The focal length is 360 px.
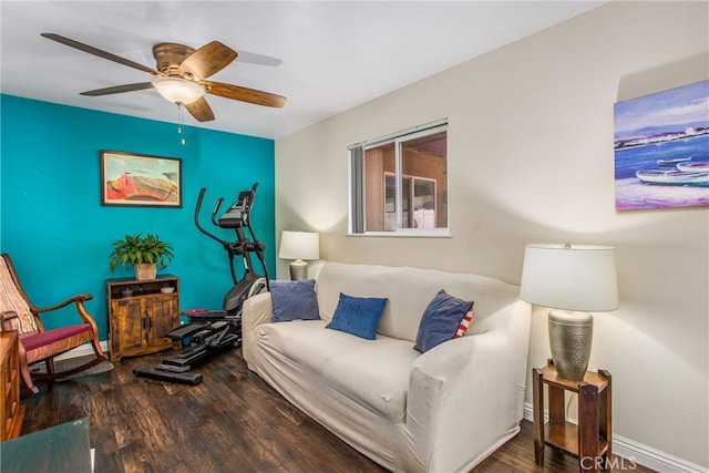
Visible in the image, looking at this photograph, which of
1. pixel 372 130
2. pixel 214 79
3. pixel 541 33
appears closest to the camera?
pixel 541 33

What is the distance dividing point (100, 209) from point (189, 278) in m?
1.15

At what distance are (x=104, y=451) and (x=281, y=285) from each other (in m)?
1.62

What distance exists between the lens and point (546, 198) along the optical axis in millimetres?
2229

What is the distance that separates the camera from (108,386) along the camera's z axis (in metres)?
2.86

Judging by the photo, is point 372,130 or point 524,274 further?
point 372,130

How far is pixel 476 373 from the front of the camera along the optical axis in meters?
1.83

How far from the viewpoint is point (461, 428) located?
1.75m

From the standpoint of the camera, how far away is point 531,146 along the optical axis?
7.51ft

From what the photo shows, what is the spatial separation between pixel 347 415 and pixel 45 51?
10.1ft

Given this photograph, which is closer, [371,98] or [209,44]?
[209,44]

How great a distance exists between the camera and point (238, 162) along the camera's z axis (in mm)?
4555

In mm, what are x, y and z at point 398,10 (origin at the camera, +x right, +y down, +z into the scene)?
(244, -1258, 1997)

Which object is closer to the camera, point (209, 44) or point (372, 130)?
point (209, 44)

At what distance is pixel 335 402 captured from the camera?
2.11 metres

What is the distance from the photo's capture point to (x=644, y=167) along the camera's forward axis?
1.82 meters

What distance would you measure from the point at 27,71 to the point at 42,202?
47.6 inches

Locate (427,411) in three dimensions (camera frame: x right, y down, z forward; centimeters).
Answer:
(33, 80, 163)

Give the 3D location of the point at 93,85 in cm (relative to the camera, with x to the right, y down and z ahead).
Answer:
(-218, -126, 299)

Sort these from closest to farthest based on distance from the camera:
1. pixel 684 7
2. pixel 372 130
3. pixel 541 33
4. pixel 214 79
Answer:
pixel 684 7, pixel 541 33, pixel 214 79, pixel 372 130

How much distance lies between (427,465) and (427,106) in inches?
97.1

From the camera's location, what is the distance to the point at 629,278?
1915 millimetres

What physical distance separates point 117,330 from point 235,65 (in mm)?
2652
